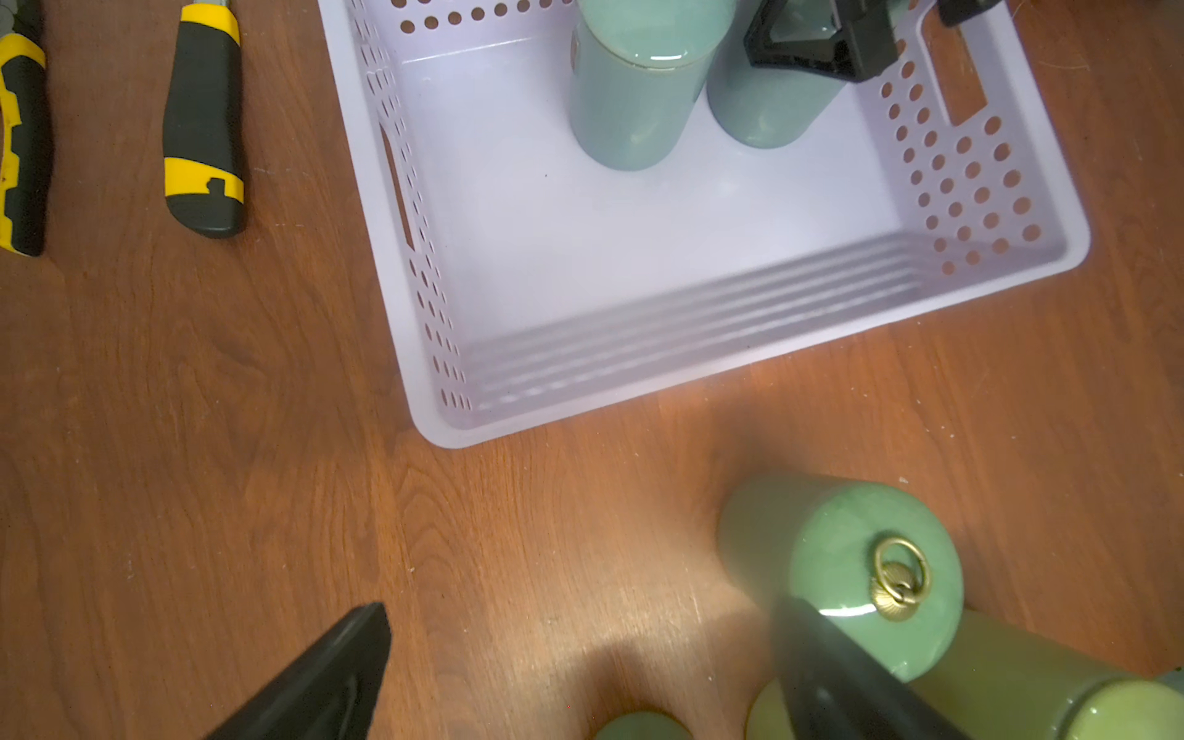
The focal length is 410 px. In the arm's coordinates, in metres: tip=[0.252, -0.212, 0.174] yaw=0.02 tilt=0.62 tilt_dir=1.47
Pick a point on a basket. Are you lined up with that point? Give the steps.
Basket: at (577, 286)
Spot straight below the gripper: (562, 504)
Error right in the image ≈ 0.009 m
Error up in the image ≈ 0.129 m
Image right, in the arm's axes = (cos(yaw), sin(yaw)) = (cos(0.02), sin(0.02)) = (1.000, 0.020)
Image up, in the arm's axes = (-sin(yaw), cos(yaw)) = (-0.020, 1.000)
Move = error right × image right + error up × image up = 0.009 × (1.000, 0.020) + 0.129 × (-0.020, 1.000) = (0.006, 0.129) m
Target = tip + move = (0.252, -0.212) + (0.006, 0.129) = (0.258, -0.083) m
Distance to move = √(0.006² + 0.129²) = 0.129 m
Lined up (within 0.02 m)? 0.129 ≥ 0.02, so no
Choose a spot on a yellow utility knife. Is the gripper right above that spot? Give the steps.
Yellow utility knife: at (203, 111)
Spot straight below the gripper: (562, 504)
Error right in the image ≈ -0.218 m
Error up in the image ≈ 0.220 m
Image right, in the arm's axes = (cos(yaw), sin(yaw)) = (cos(0.02), sin(0.02)) = (1.000, 0.020)
Image up, in the arm's axes = (-sin(yaw), cos(yaw)) = (-0.020, 1.000)
Move = error right × image right + error up × image up = -0.218 × (1.000, 0.020) + 0.220 × (-0.020, 1.000) = (-0.222, 0.216) m
Target = tip + move = (0.252, -0.212) + (-0.222, 0.216) = (0.030, 0.004) m
Distance to move = √((-0.222)² + 0.216²) = 0.310 m
Lined up (within 0.02 m)? 0.310 ≥ 0.02, so no
